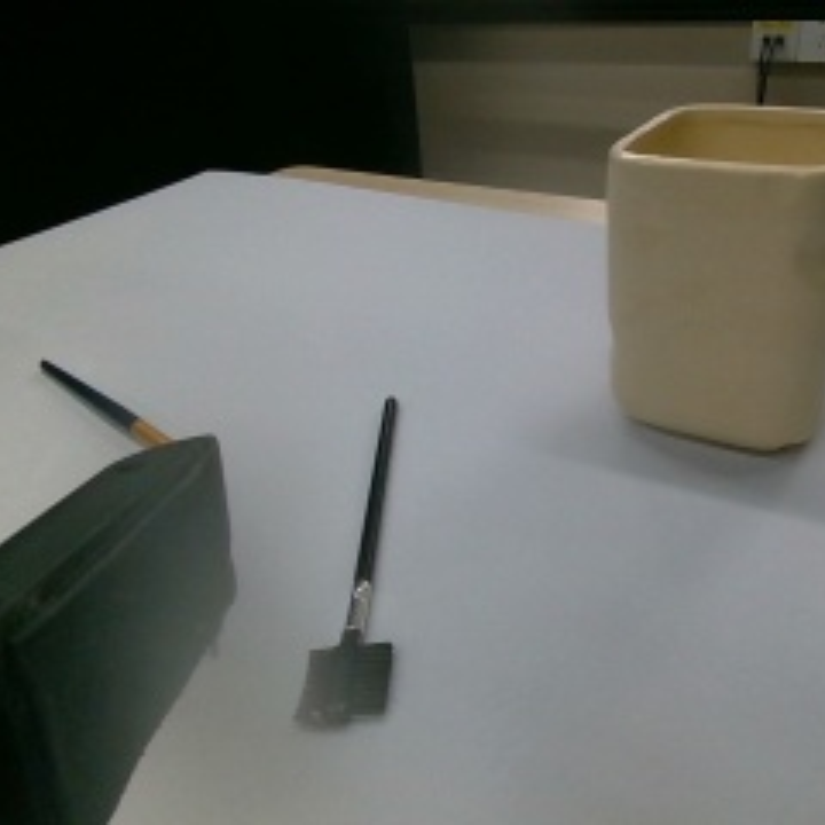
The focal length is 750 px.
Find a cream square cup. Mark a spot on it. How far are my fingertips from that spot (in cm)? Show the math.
Where the fingertips would meet: pixel (579, 453), depth: about 11.2 cm
Cream square cup: pixel (737, 273), depth: about 24.4 cm
Ahead = object depth - fingertip depth = 24.4 - 11.2 = 13.2 cm
Right of the fingertips: about 6.2 cm
Down from the fingertips: about -5.1 cm
Total distance = sqrt(ahead^2 + right^2 + down^2) = sqrt(13.2^2 + 6.2^2 + (-5.1)^2) = 15.4 cm
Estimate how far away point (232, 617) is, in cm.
23.9
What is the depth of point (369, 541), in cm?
25.9
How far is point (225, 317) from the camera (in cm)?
43.1
